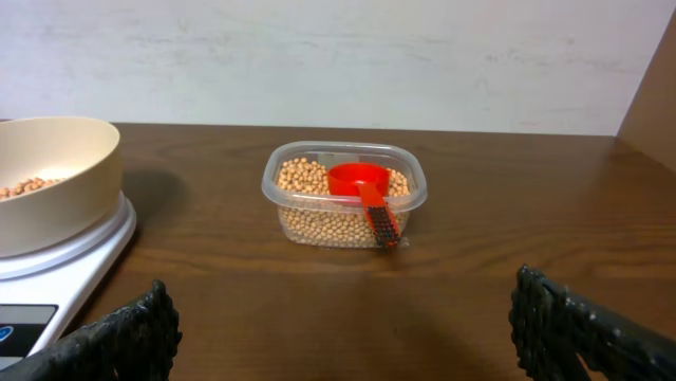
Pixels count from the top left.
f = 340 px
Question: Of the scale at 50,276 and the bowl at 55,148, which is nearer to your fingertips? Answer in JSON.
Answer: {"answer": "scale"}

